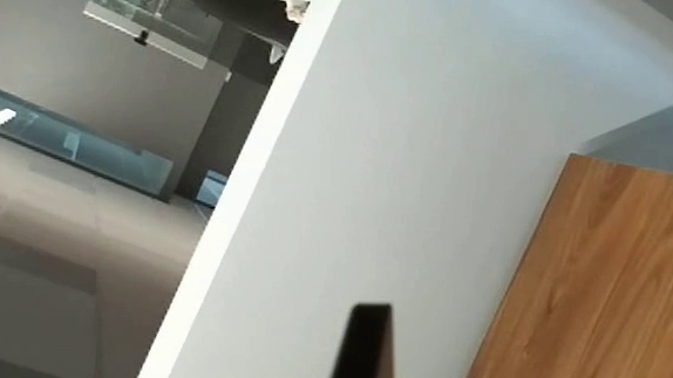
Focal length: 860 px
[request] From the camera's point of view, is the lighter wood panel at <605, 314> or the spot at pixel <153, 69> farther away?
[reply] spot at pixel <153, 69>
